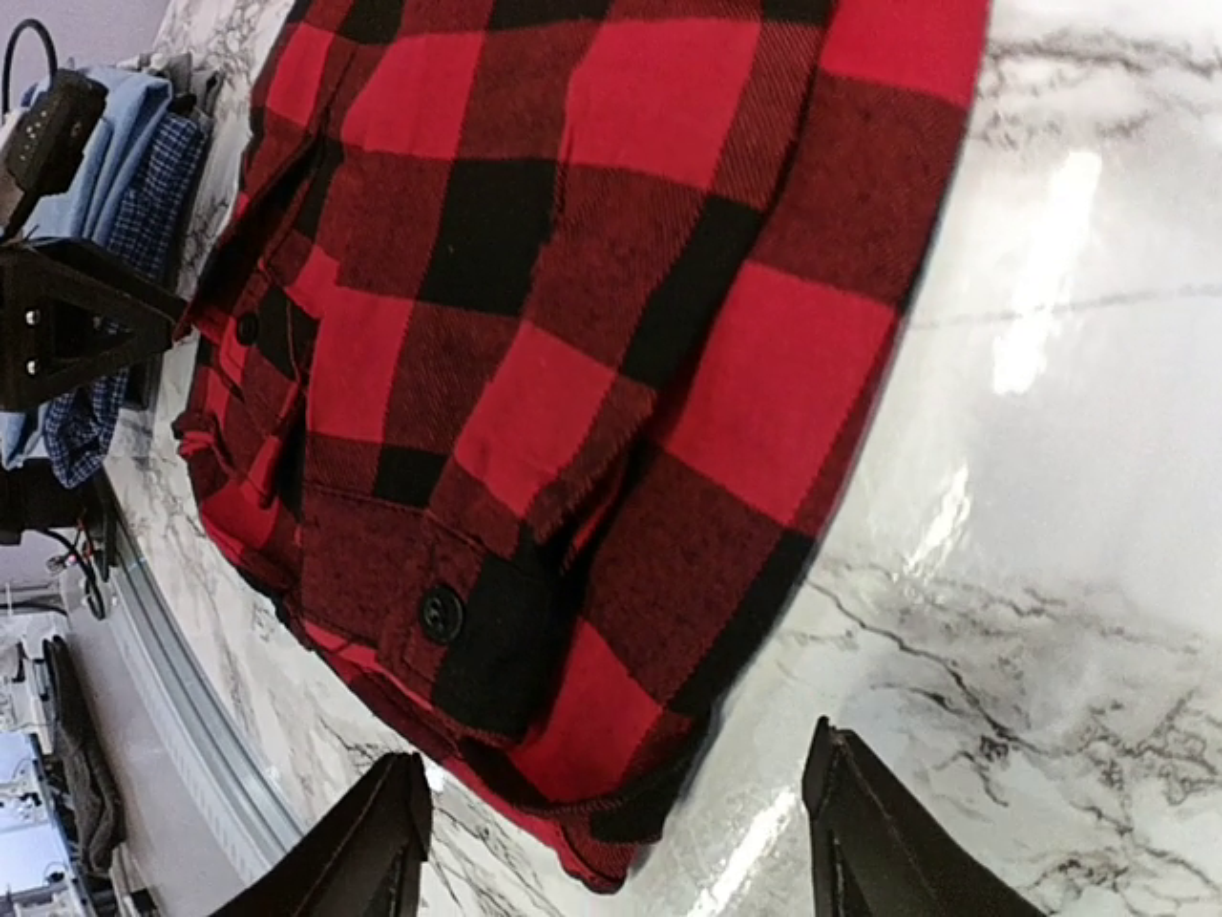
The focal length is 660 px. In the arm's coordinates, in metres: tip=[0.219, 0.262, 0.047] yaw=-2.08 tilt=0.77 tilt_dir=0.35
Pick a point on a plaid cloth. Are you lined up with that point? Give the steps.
Plaid cloth: at (562, 272)
Where the gripper would land if lowered vertically: (695, 726)
Gap right in the picture ≈ -0.026 m
Gap up in the picture ≈ 0.089 m
Picture right, in the arm's axes = (cos(yaw), sin(yaw)) = (cos(-2.08), sin(-2.08)) = (-0.487, -0.873)
Picture up, in the arm's axes = (-sin(yaw), cos(yaw)) = (0.873, -0.487)
Move = gap right * picture right + gap up * picture up = -0.026 * (-0.487, -0.873) + 0.089 * (0.873, -0.487) = (0.090, -0.021) m
Target = tip + move = (0.219, 0.262) + (0.090, -0.021) = (0.309, 0.241) m
Distance to move = sqrt(0.090^2 + (-0.021)^2) = 0.092 m
Lined up (within 0.02 m)? 0.092 >= 0.02, so no
